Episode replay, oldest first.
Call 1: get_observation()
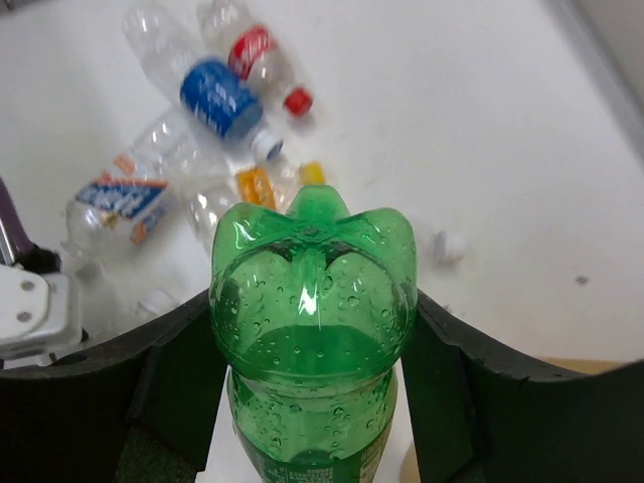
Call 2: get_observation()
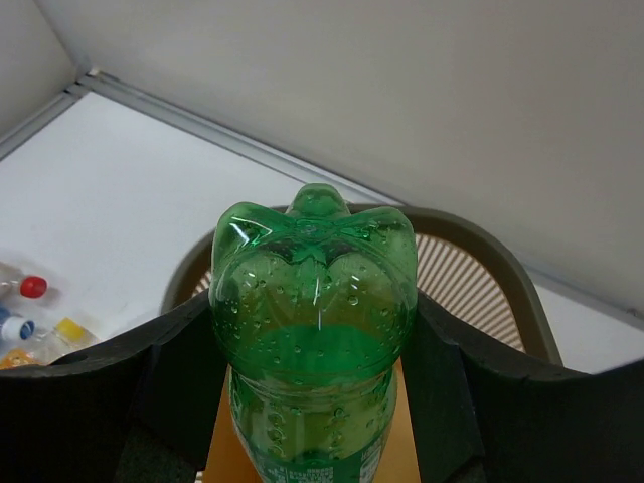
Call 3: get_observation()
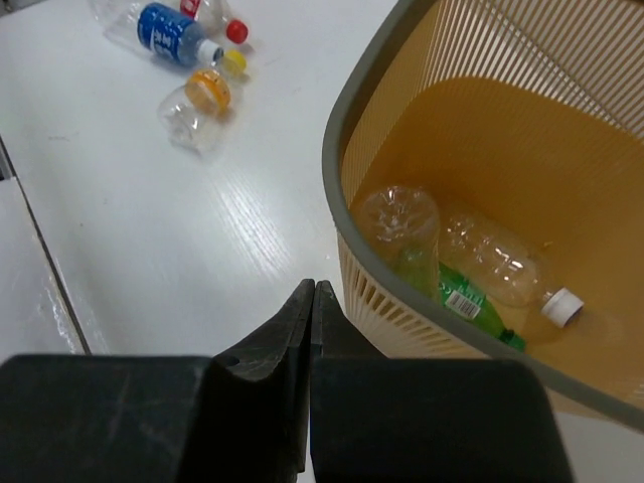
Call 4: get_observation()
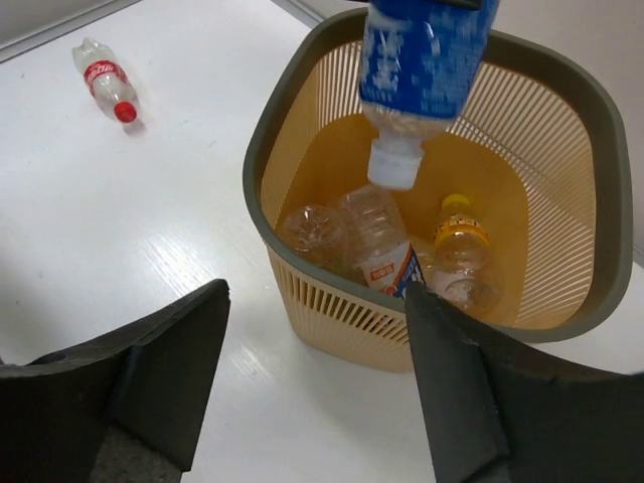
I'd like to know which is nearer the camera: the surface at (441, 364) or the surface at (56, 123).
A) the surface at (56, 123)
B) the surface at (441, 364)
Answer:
B
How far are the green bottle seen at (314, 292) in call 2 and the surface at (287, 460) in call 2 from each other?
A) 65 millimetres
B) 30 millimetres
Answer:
A
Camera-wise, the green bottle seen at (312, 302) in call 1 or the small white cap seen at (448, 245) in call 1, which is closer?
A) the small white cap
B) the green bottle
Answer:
B
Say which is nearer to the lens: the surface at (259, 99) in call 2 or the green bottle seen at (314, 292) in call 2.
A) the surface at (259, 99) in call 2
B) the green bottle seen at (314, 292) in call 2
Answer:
B
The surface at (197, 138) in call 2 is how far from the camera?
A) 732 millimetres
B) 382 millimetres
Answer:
A
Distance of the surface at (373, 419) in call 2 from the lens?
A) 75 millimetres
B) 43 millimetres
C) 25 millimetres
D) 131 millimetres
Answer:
D
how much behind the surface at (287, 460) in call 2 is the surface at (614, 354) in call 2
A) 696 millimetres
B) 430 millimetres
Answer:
B
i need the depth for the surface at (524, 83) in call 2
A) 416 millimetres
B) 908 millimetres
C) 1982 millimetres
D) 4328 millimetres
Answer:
A
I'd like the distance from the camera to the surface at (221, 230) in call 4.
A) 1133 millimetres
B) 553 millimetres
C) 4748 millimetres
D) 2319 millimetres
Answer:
B
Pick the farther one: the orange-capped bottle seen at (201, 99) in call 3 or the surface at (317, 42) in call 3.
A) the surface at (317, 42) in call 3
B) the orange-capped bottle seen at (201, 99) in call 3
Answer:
A
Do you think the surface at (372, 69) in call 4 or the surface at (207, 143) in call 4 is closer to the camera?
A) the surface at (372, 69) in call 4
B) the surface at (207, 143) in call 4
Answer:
A
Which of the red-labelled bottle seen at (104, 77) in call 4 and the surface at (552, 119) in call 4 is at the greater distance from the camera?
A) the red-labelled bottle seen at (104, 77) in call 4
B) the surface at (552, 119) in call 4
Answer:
A
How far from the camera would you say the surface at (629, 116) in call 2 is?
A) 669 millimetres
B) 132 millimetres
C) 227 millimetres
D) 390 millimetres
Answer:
D
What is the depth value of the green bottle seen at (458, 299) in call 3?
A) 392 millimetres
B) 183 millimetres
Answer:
A
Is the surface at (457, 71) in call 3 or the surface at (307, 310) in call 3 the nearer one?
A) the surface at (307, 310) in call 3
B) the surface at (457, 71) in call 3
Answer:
A
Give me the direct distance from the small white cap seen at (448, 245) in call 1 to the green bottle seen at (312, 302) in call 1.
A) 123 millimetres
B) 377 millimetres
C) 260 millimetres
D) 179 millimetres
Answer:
B
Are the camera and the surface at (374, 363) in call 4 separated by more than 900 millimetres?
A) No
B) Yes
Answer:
A
